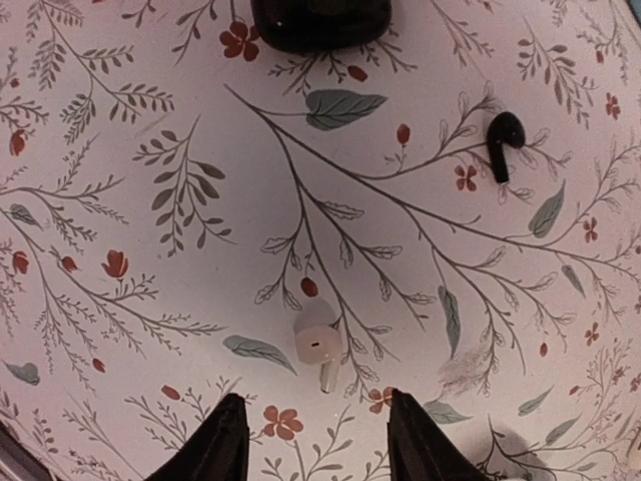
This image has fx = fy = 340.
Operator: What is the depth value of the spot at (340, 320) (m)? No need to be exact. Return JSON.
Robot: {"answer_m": 0.13}
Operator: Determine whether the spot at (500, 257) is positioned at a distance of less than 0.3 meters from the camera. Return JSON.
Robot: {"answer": true}
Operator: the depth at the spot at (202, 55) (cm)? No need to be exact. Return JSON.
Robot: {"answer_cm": 12}
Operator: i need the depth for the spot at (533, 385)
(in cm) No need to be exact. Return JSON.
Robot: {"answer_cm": 15}
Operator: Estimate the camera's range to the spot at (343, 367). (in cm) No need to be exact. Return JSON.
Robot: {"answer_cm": 14}
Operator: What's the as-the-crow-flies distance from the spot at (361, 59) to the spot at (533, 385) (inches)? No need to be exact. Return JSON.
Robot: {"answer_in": 7}
